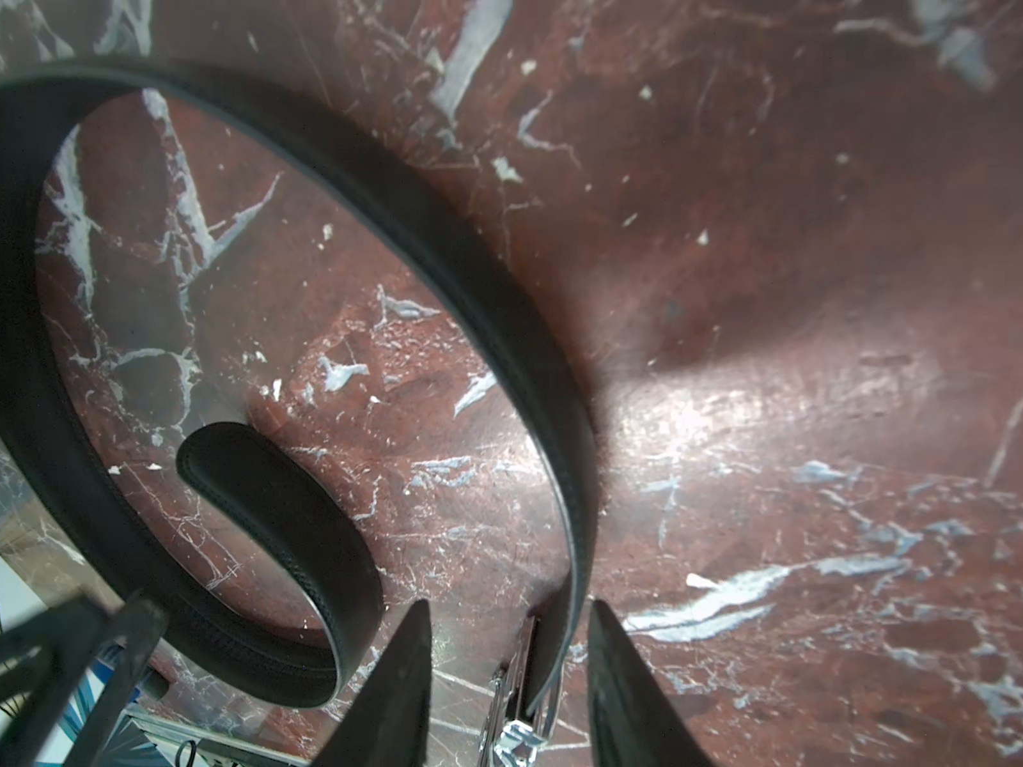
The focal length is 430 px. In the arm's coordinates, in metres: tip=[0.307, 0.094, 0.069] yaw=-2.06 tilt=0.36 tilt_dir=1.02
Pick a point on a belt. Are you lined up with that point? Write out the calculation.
Belt: at (7, 131)
Where the gripper would land: (573, 461)
Error right in the image ≈ -0.208 m
Error up in the image ≈ 0.095 m
Image right, in the arm's axes = (cos(yaw), sin(yaw)) = (cos(-2.06), sin(-2.06)) = (-0.470, -0.883)
Image up, in the arm's axes = (-sin(yaw), cos(yaw)) = (0.883, -0.470)
Move = error right × image right + error up × image up = -0.208 × (-0.470, -0.883) + 0.095 × (0.883, -0.470) = (0.182, 0.139) m
Goal = tip + move = (0.307, 0.094) + (0.182, 0.139) = (0.489, 0.233) m
Length of the move = √(0.182² + 0.139²) = 0.229 m
Lined up (within 0.02 m)? 0.229 ≥ 0.02, so no
